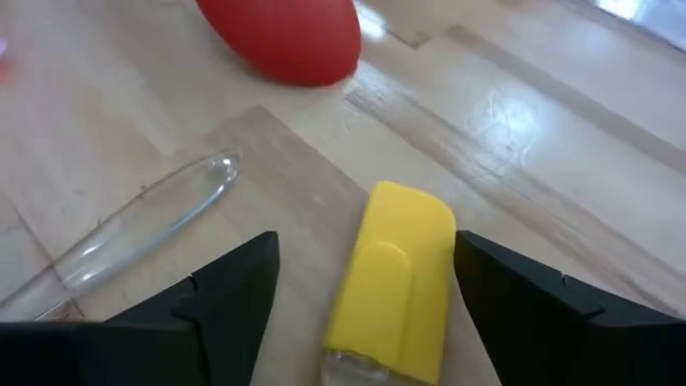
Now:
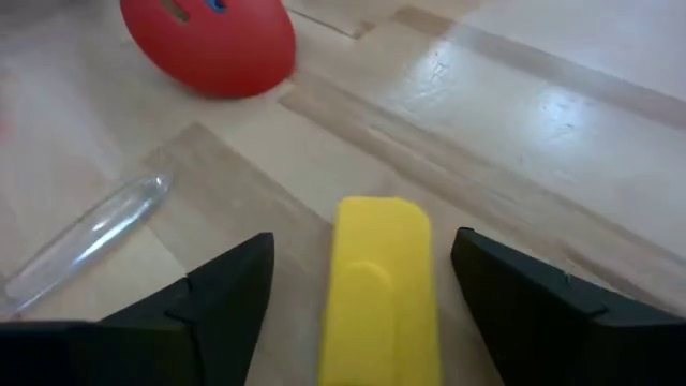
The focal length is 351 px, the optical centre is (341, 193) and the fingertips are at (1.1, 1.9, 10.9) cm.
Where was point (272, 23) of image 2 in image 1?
[339, 15]
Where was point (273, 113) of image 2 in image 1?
[341, 109]
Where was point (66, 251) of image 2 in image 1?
[128, 232]
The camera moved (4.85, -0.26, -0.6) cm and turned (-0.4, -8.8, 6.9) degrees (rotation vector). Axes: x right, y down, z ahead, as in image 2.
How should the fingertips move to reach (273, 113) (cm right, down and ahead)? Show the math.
Match in image 1: (341, 109)
Lens distortion: small
Corrected for the turn = (341, 109) rotated by (0.4, 8.8, -6.9) degrees = (385, 103)
Disparity in x = 385 - 273 = 112 px
Pixels from centre = 385 - 341 = 44 px
Depth = (focal length * move right - pixels from centre * move ahead) / disparity = (351 * 4.85 - 44 * (-0.6)) / 112 = (1702.35 - (-26.4)) / 112 = 1728.75 / 112 = 15.4 cm
Right of the camera = (x - centre x) * depth / focal length = (273 - 341) * 15.4 / 351 = -3.0 cm
Down from the camera = (y - centre y) * depth / focal length = (113 - 193) * 15.4 / 351 = -3.5 cm
From the fingertips = (right, down, depth) - fingertips = (-3.0, -3.5, 15.4) - (1.1, 1.9, 10.9) = (-4.1, -5.4, 4.5) cm
Would closing now pinch that exact spot? no
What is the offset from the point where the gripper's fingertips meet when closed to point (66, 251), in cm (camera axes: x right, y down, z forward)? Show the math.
Match in image 1: (128, 232)
Lens distortion: small
Corrected for the turn = (128, 232) rotated by (0.4, 8.8, -6.9) degrees = (201, 247)
Disparity in x = 201 - 66 = 135 px
Pixels from centre = 201 - 341 = -140 px
Depth = (focal length * move right - pixels from centre * move ahead) / disparity = (351 * 4.85 - (-140) * (-0.6)) / 135 = (1702.35 - 84) / 135 = 1618.35 / 135 = 12.0 cm
Right of the camera = (x - centre x) * depth / focal length = (66 - 341) * 12.0 / 351 = -9.4 cm
Down from the camera = (y - centre y) * depth / focal length = (251 - 193) * 12.0 / 351 = 2.0 cm
From the fingertips = (right, down, depth) - fingertips = (-9.4, 2.0, 12.0) - (1.1, 1.9, 10.9) = (-10.5, 0.1, 1.1) cm
Would closing now pinch that exact spot? no
